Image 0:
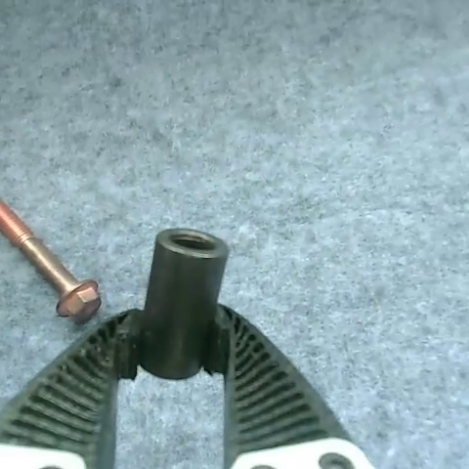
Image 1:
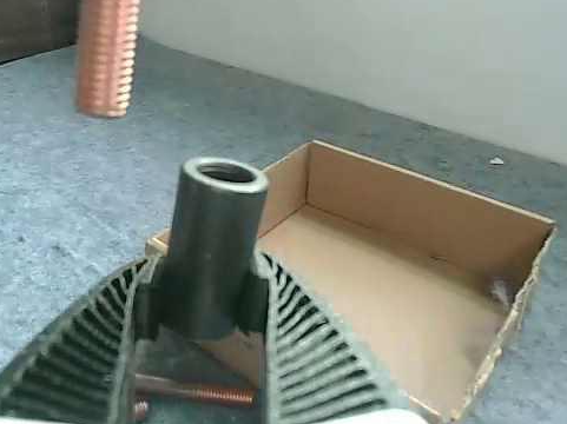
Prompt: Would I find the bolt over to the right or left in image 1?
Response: left

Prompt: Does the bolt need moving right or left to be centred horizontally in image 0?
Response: right

